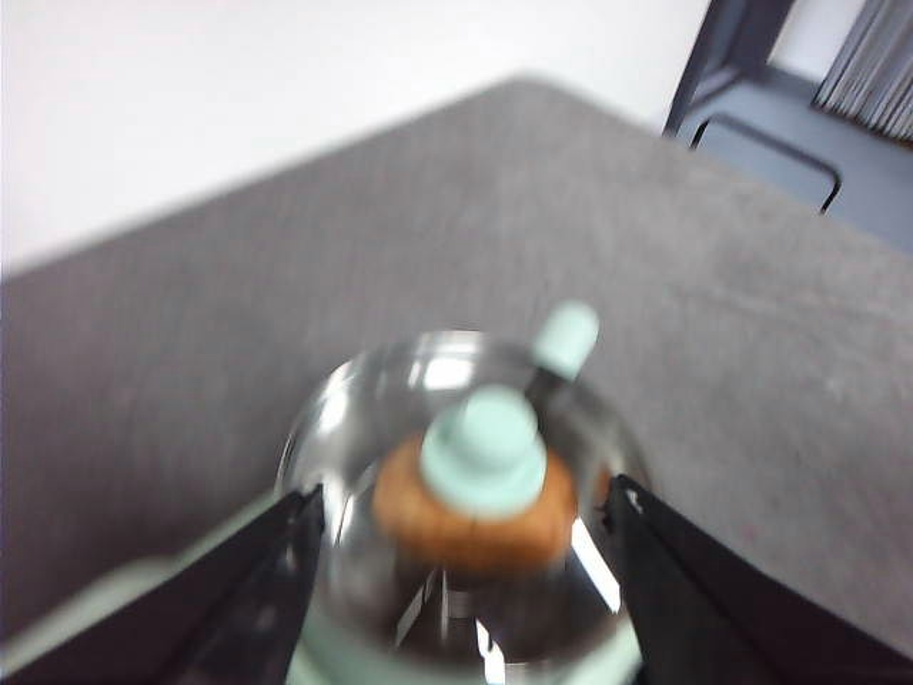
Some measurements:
Is the lid knob still farther away than 0.04 m along the line the tool tip is pointing? -> Yes
How far past the fingertips, in the pointing direction, is the orange-brown potatoes? No need to be exact. Use a full sentence. -> Along where the gripper points, the separation between its tips and the orange-brown potatoes is 0.11 m.
Looking at this wrist-camera photo, should the end effector go up or down to be pointed right at the orange-brown potatoes? Use a full sentence. -> Judging by the wrist camera, the tool tip reaches alignment with the orange-brown potatoes by moving down.
